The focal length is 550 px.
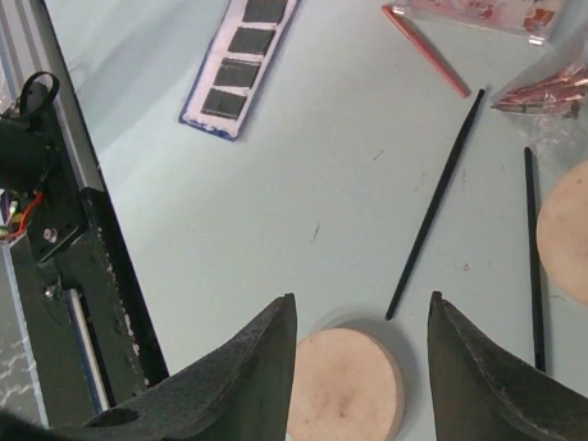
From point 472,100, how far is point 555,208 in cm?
9.9

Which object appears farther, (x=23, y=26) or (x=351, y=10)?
(x=23, y=26)

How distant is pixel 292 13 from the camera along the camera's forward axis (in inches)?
18.43

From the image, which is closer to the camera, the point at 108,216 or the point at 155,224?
the point at 155,224

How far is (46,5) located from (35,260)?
1.005 feet

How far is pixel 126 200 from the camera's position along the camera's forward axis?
0.529 m

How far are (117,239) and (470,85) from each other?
0.344 m

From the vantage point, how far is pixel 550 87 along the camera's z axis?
333 millimetres

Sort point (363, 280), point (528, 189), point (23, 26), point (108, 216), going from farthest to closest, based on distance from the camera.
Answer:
1. point (23, 26)
2. point (108, 216)
3. point (363, 280)
4. point (528, 189)

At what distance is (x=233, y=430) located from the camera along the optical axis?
7.6cm

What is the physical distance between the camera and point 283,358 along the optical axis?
0.120 metres

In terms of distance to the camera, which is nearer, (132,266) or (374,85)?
(374,85)

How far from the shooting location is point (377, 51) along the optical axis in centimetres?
41.4

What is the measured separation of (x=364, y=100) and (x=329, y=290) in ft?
0.465

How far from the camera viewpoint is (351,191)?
15.69 inches

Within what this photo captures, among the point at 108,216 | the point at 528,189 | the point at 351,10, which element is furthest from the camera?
the point at 108,216

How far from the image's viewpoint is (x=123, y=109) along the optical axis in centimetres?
56.1

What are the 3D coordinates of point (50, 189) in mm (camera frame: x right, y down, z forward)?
(-236, -30, 576)

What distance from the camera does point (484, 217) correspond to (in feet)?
1.113

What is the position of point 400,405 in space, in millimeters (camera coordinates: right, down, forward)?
(66, 115, 334)

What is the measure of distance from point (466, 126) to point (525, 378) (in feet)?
0.974

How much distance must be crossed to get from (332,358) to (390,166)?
13.8 centimetres

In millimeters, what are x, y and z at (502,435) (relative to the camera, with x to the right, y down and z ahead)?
(26, 27, 65)
